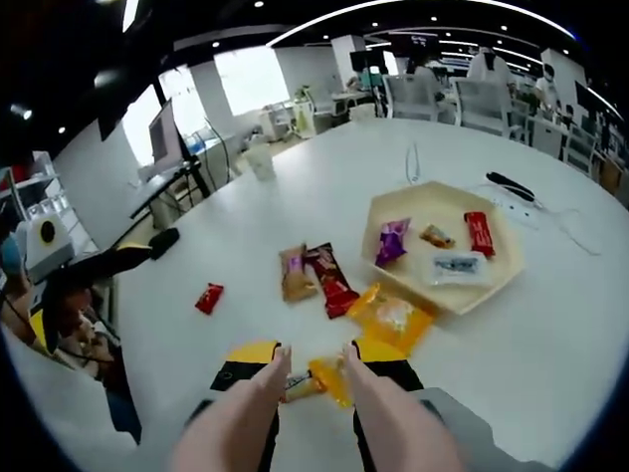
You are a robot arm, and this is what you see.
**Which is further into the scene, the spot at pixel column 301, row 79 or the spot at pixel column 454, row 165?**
The spot at pixel column 301, row 79 is further away.

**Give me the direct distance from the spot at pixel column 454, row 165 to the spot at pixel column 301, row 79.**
That's roughly 19.3 feet.

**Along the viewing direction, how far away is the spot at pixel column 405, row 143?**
The spot at pixel column 405, row 143 sits about 1.7 feet away.

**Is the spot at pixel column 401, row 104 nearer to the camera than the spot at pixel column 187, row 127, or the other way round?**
The spot at pixel column 401, row 104 is in front.

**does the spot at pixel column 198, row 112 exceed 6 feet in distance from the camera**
Yep

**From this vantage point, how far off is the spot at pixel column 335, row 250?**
About 0.9 feet from the camera.

